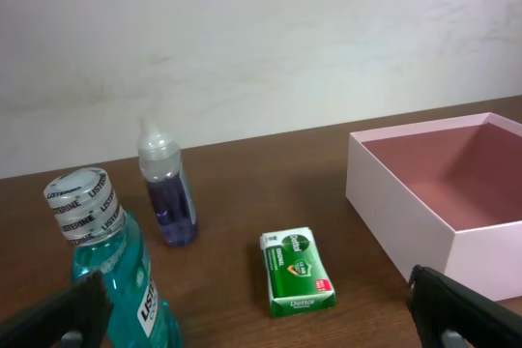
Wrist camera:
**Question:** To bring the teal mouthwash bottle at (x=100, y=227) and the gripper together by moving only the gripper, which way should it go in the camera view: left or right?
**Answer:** left

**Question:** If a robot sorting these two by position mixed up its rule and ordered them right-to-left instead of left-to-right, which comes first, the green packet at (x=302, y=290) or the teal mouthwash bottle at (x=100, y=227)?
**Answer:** the green packet

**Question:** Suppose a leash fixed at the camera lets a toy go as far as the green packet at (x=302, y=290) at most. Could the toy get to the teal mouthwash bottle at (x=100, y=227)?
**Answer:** yes

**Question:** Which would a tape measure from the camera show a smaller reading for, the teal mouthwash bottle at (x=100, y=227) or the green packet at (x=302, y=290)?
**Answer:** the teal mouthwash bottle

